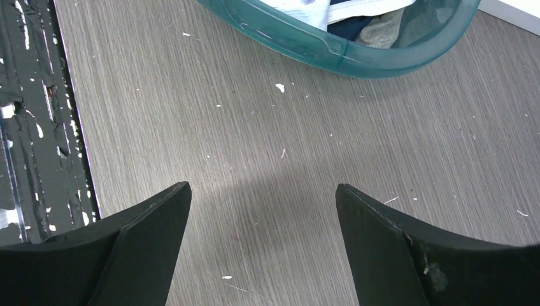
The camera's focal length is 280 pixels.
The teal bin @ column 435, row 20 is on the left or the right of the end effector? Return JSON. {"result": "right"}
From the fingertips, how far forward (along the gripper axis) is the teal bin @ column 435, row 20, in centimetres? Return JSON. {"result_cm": 14.5}
